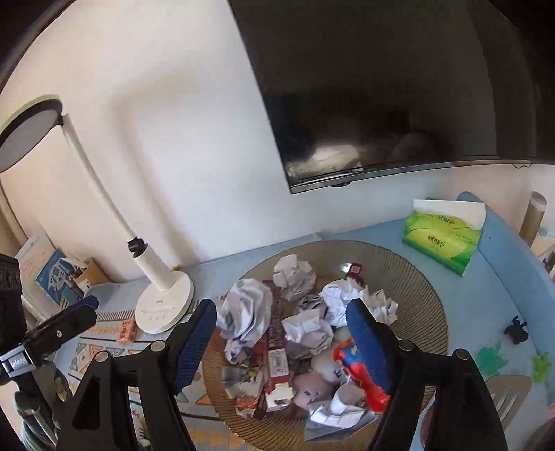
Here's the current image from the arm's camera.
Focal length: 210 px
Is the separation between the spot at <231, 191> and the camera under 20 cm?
No

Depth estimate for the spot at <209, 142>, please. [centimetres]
30.4 cm

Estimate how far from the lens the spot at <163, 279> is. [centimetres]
39.4 cm

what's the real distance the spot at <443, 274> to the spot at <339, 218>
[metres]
0.228 m

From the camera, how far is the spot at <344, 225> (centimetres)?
41.7 cm

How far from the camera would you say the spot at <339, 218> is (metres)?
0.407 m

